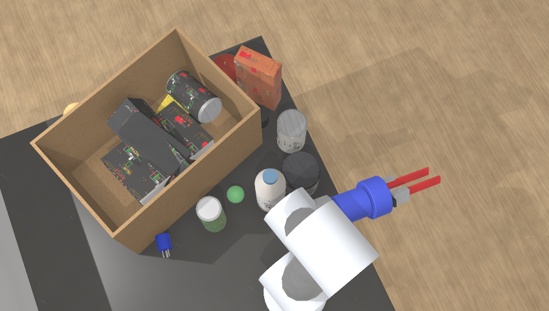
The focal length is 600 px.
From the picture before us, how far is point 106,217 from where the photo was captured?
1276 millimetres

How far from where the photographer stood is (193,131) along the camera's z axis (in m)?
1.272

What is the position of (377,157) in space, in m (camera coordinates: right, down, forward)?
(0.353, 0.006, 2.041)

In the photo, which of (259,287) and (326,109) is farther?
(326,109)

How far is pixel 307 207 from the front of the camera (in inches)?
46.26

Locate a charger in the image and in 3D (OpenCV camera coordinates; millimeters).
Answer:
(164, 243), at (-240, 192, 1301)

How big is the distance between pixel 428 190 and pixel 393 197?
825mm

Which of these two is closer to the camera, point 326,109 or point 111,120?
point 111,120

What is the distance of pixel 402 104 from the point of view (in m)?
2.099

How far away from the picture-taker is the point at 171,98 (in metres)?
1.350

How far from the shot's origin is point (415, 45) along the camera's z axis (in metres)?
2.167

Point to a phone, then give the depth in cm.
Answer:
(153, 142), 122.7 cm

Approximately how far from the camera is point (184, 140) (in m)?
1.263

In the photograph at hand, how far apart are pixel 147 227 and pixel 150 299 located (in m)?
0.176

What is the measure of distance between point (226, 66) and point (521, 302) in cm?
123.2

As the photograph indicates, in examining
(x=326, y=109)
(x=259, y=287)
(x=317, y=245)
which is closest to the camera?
(x=317, y=245)

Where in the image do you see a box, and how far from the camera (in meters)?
[259,77], 1.287 meters

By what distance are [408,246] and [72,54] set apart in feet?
4.460

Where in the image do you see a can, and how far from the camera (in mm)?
[193,96], 1271 mm

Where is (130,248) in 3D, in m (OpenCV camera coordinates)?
(-0.302, 0.195, 1.252)

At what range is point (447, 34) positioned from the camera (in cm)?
218.0
